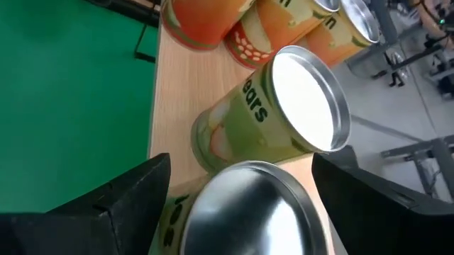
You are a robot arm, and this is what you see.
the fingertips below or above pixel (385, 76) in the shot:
below
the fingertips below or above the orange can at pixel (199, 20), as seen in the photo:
below
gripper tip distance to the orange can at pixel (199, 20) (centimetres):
14.4
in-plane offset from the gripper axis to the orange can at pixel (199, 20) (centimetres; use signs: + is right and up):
(-3.3, 7.2)
